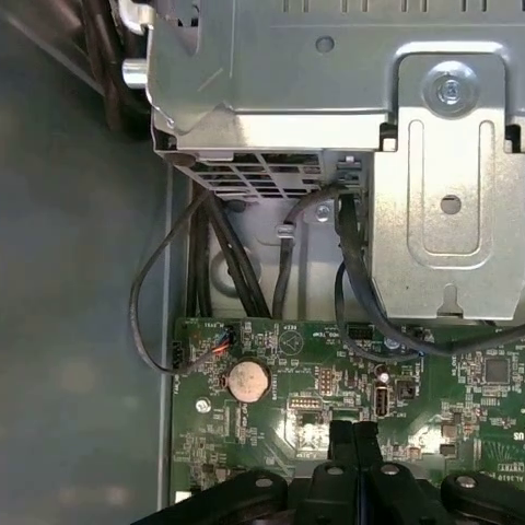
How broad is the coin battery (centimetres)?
2 centimeters.
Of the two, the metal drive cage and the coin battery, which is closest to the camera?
The metal drive cage.
